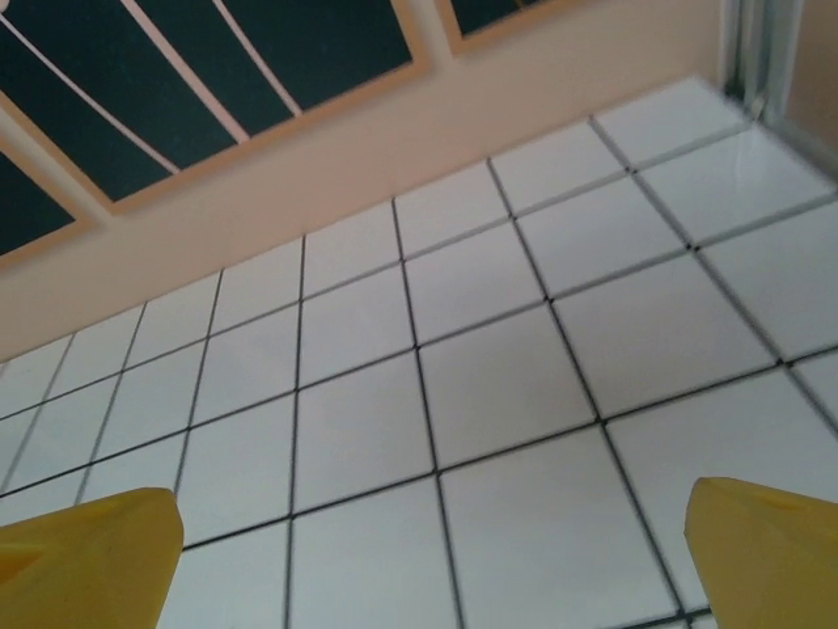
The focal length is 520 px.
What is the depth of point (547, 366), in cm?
32.8
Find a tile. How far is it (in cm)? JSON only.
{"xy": [545, 553], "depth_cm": 25.9}
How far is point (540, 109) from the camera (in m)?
0.471
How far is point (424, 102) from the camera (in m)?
0.454
